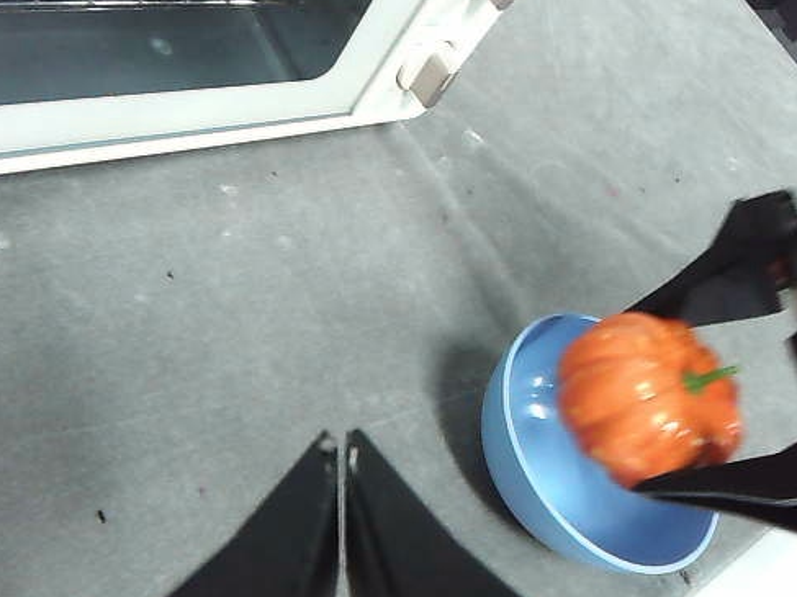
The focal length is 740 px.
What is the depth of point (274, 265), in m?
0.41
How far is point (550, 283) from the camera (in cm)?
49.9
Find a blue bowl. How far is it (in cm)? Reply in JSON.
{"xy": [604, 527], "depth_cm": 39.6}
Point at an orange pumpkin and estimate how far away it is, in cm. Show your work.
Location: (648, 398)
Edge pixels: (563, 417), (735, 370)
Apparent span = sqrt((735 - 563)^2 + (417 - 370)^2) = 178 px
True span ≈ 7.9 cm
Depth = focal length * true span / apparent span = 740 * 7.9 / 178 = 32.8 cm
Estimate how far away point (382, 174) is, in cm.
48.1
